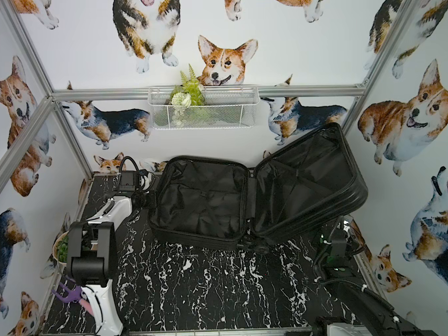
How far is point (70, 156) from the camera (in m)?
1.12
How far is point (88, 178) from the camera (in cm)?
125.7
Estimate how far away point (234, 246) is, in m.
0.92
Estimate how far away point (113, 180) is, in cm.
121.9
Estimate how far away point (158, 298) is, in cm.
85.7
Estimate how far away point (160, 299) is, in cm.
85.2
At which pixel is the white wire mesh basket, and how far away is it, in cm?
(167, 112), 87.6 cm
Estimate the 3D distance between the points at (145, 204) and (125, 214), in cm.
20.3
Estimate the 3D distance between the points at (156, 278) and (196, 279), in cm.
14.8
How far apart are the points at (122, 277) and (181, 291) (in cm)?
22.2
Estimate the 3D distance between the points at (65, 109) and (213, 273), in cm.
87.4
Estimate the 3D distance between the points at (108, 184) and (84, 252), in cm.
71.5
